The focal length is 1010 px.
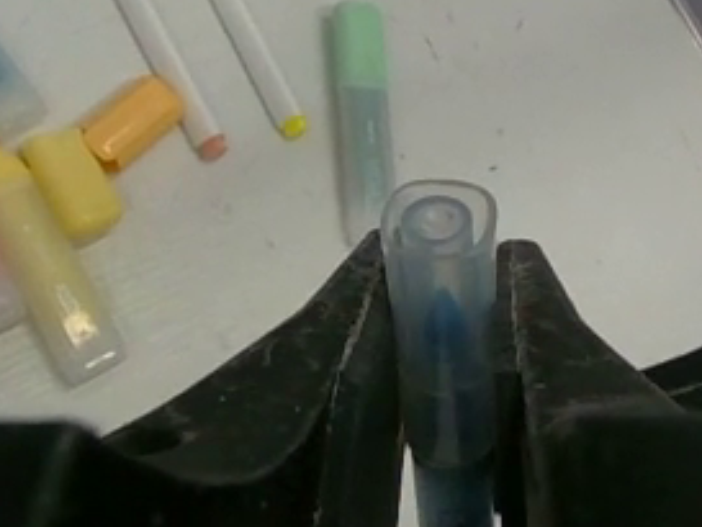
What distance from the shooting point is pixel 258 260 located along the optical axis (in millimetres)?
433

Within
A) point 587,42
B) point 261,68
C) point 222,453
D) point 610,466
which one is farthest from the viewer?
point 587,42

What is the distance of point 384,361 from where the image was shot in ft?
0.368

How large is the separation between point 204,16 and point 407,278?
0.368 metres

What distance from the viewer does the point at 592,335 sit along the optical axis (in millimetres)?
102

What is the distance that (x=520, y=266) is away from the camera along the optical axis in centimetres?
12.7

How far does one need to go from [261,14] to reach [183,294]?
0.451ft

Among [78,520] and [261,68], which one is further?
[261,68]

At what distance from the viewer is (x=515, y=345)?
3.94 inches

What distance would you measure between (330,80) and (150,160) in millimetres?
96

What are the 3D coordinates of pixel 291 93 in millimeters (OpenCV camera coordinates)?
(-26, -77, 462)

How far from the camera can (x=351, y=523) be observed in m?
0.091

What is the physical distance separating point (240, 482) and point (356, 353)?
41 mm

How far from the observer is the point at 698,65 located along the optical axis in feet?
1.952

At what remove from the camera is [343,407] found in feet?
0.289

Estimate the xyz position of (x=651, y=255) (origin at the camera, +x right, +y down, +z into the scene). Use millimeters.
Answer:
(162, -4, 532)

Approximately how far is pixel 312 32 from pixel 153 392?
0.595ft

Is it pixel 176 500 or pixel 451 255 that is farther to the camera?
pixel 451 255

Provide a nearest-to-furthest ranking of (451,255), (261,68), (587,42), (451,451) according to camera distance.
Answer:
(451,255) < (451,451) < (261,68) < (587,42)

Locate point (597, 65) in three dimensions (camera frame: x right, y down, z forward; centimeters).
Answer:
(14.0, -11.2, 55.5)

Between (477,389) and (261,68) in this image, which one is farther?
(261,68)

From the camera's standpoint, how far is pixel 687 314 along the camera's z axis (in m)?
0.532

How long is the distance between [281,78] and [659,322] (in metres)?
0.233
